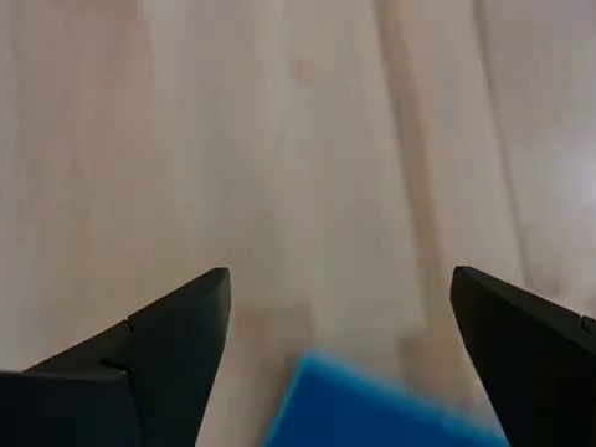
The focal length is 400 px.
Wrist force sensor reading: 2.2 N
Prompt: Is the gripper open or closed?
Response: It is open.

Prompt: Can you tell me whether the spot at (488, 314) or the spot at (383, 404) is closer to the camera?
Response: the spot at (488, 314)

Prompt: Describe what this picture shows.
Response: A blurry close view of a pale wooden surface, with two dark gripper fingers at the lower corners and part of a bright blue object at the bottom edge.

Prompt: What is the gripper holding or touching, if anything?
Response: The gripper doesn't appear to be holding anything.

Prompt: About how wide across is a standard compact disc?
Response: A standard compact disc is about 12 centimetres across.

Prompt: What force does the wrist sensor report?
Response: 2.2 N

